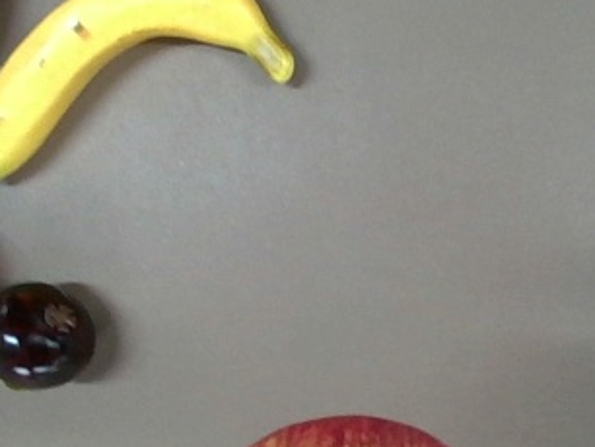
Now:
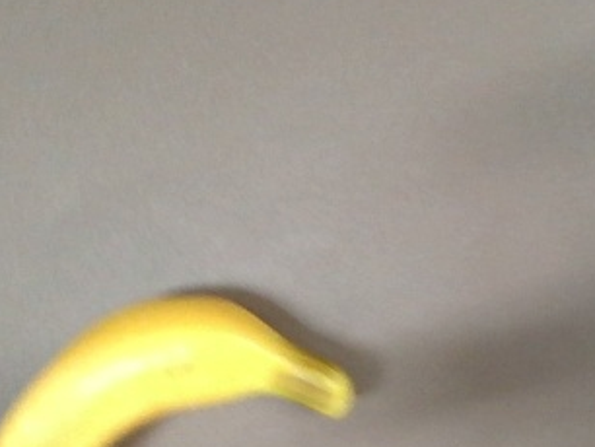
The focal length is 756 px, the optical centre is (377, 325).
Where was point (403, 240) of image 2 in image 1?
[360, 1]
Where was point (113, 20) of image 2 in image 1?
out of view
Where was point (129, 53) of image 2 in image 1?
out of view
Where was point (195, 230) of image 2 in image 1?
out of view
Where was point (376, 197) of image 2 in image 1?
out of view
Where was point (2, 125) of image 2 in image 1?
out of view
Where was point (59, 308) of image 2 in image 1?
out of view
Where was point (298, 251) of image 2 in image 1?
out of view
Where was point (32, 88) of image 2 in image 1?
out of view
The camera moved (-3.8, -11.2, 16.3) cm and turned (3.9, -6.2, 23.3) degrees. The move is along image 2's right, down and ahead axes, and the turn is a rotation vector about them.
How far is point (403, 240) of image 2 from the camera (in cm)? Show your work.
Match in image 1: (360, 1)
Lens distortion: small
Without the rotation = (360, 1) rotated by (-3.9, 6.2, -23.3) degrees = (326, 76)
Disparity in y = 76 − 240 = -164 px
Pixels from centre = 76 − 325 = -249 px
Depth = (focal length × move down − pixels from centre × move ahead) / disparity = (756 × (-11.2) − (-249) × 16.3) / (-164) = (-8467.2 − (-4058.7)) / (-164) = -4408.5 / (-164) = 26.9 cm
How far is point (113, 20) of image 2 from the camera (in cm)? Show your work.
Match in image 1: out of view, so can't triangulate
Depth by eye ≈ 26.3 cm
